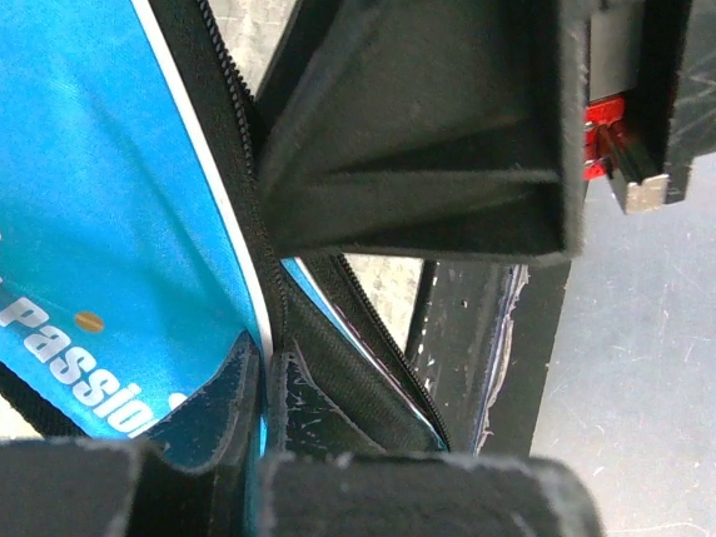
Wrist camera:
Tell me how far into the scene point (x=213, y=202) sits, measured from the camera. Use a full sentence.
Point (x=213, y=202) appears at a camera distance of 11.2 cm.
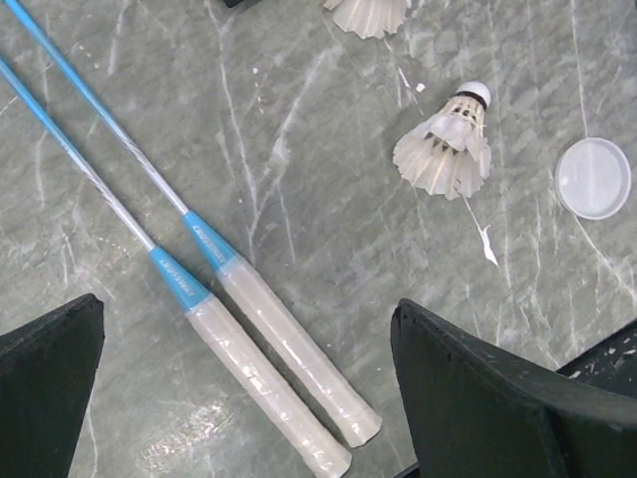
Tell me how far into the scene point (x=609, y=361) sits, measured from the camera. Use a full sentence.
Point (x=609, y=361) appears at a camera distance of 43.1 cm.
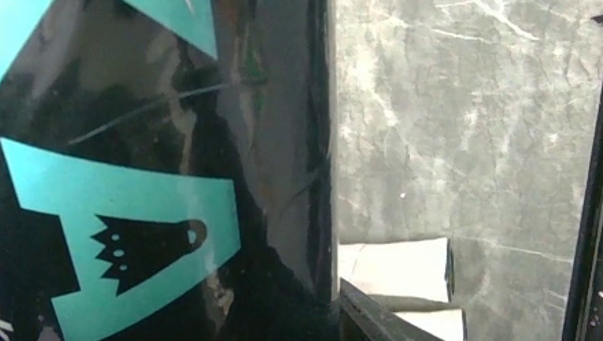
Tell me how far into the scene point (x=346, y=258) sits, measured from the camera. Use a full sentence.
Point (x=346, y=258) appears at a camera distance of 30.6 cm.
